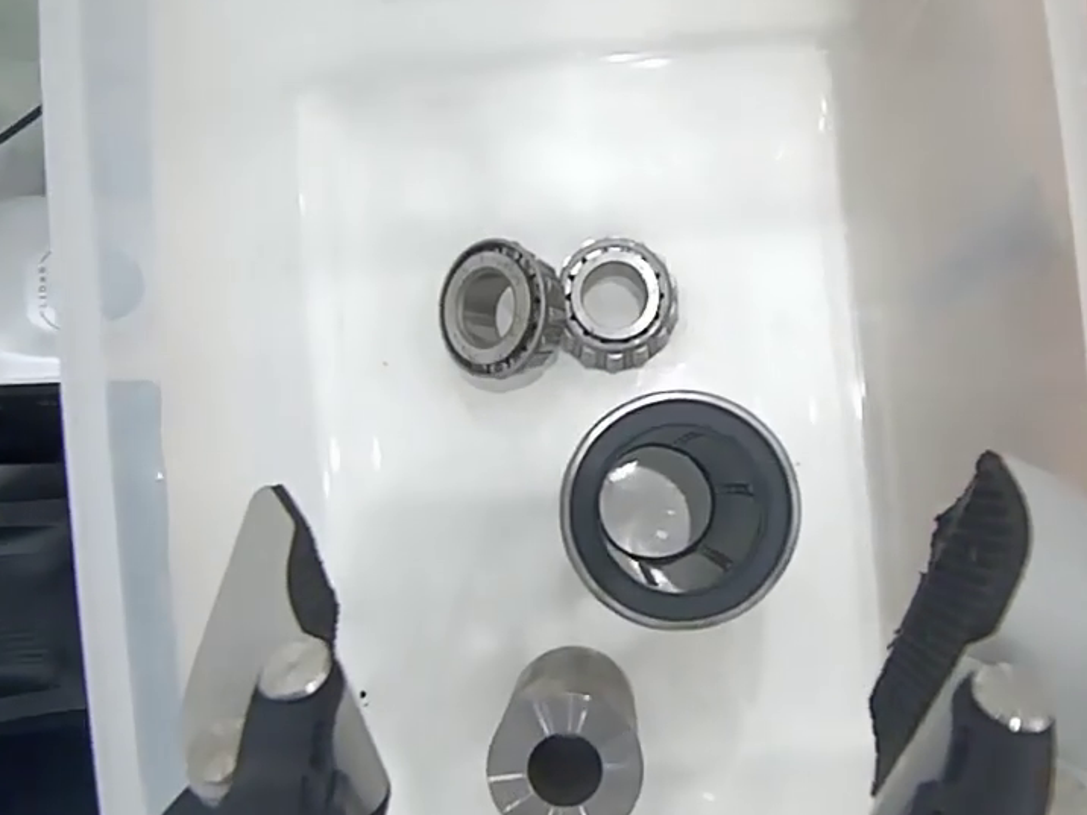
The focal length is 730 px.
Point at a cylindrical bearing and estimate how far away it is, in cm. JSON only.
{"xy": [498, 298], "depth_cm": 20.7}
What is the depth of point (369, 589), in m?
0.220
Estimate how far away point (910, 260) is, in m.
0.191
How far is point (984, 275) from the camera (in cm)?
15.7
